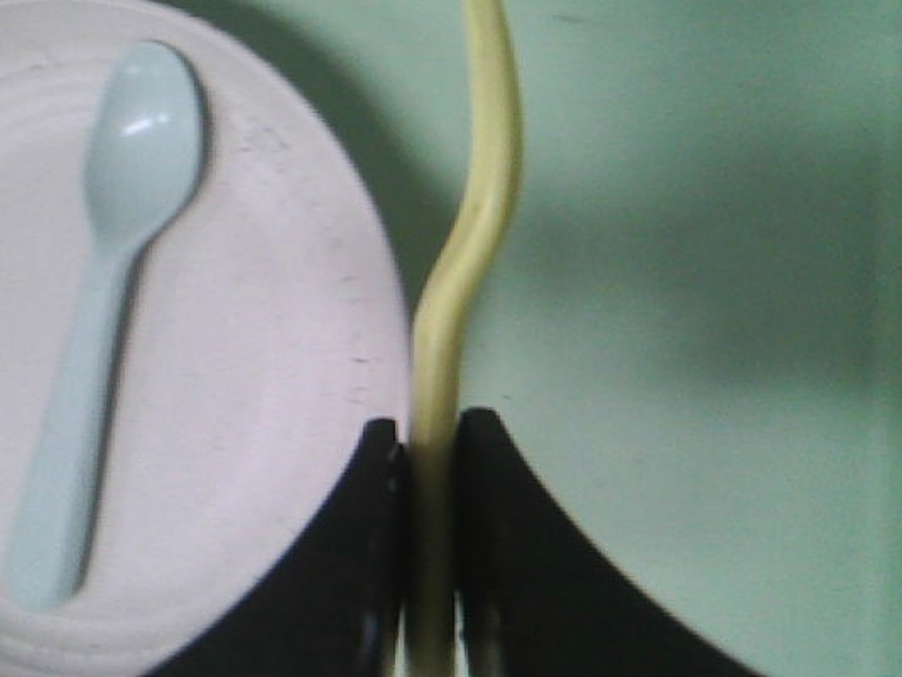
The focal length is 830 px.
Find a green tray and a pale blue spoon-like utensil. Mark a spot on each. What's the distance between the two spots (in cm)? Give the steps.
Green tray: at (700, 348), depth ≈ 20.7 cm
Pale blue spoon-like utensil: at (146, 152), depth ≈ 22.0 cm
Difference across the image ≈ 15.0 cm
Depth difference = 22.0 - 20.7 = 1.3 cm
Total distance = sqrt(difference across the image^2 + depth difference^2) = sqrt(15.0^2 + 1.3^2) = 15.1 cm
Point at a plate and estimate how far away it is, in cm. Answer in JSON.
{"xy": [266, 343], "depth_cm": 22.2}
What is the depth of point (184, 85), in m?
0.214
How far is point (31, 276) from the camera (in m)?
0.237
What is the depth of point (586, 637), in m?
0.065
